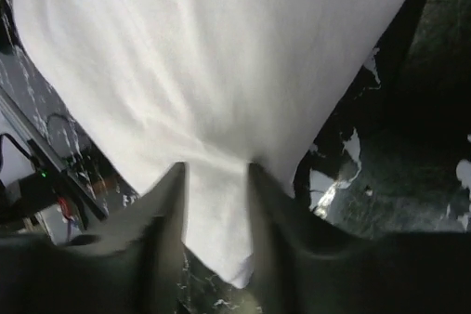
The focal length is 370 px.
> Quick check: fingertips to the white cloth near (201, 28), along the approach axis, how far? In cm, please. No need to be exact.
Around 3 cm
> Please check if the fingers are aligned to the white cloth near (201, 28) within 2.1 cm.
Nope
